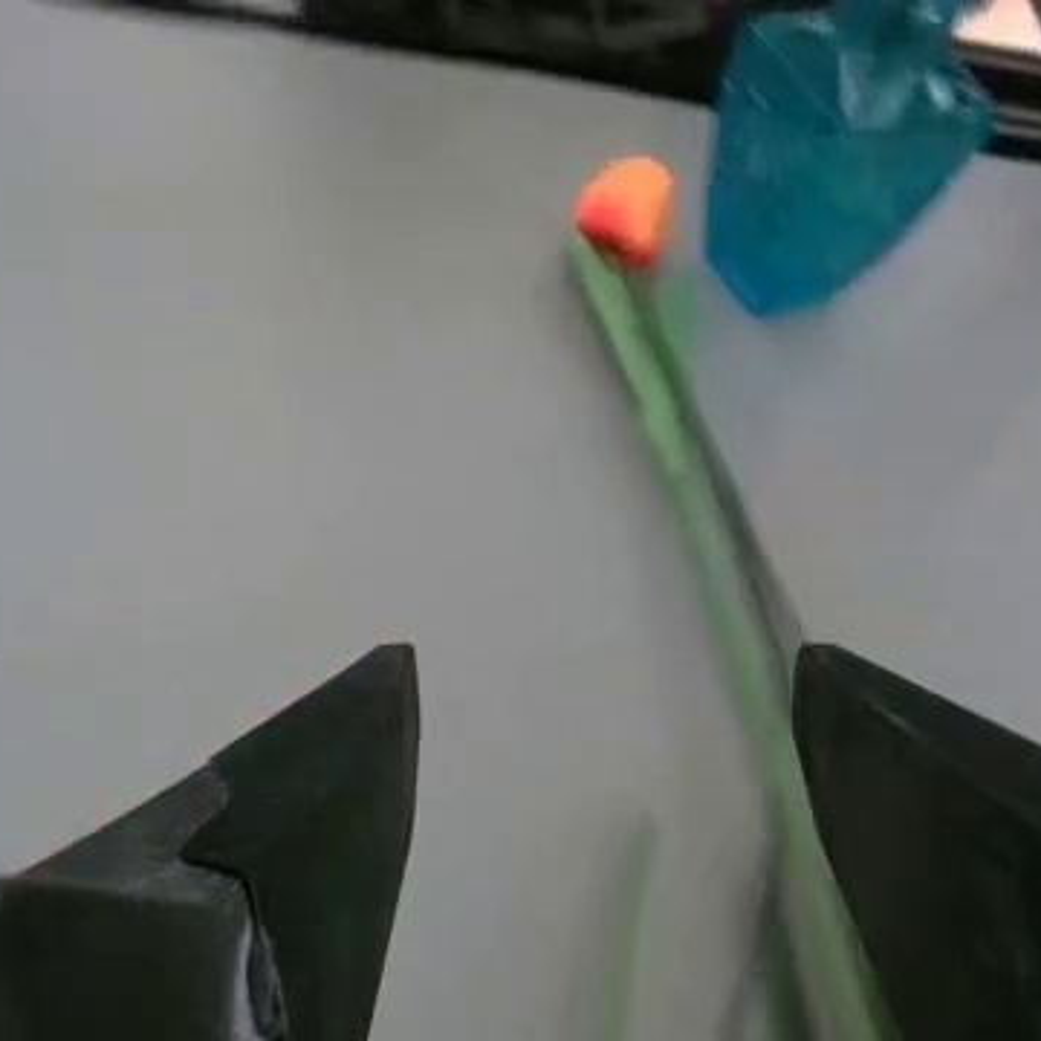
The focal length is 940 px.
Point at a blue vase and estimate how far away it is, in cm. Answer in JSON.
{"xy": [854, 111], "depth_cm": 29.3}
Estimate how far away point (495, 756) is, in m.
0.256
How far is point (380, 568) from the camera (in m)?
0.280
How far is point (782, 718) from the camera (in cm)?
27.5
